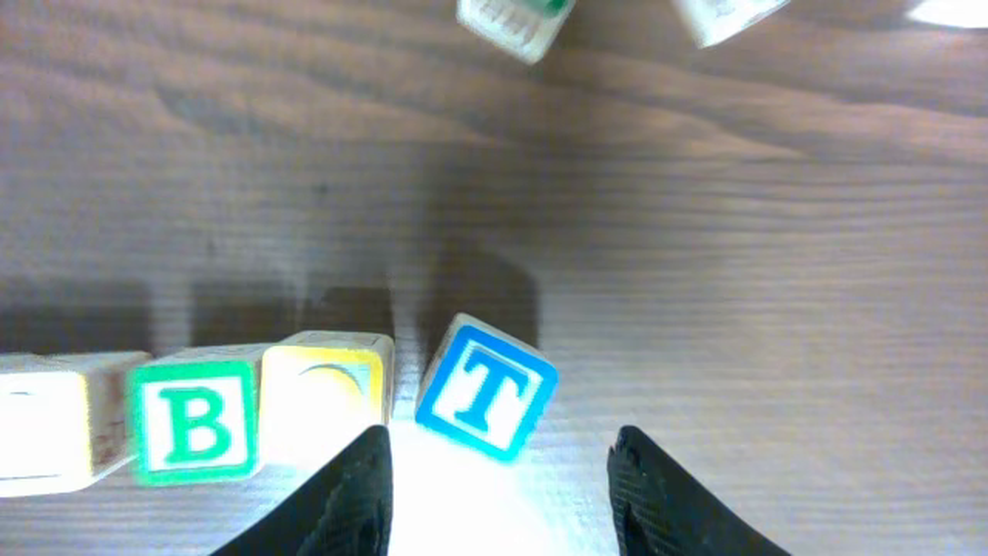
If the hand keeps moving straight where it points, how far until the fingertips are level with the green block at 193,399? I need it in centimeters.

2.9 centimeters.

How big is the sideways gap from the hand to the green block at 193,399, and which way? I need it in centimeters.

Left: 7.6 centimeters.

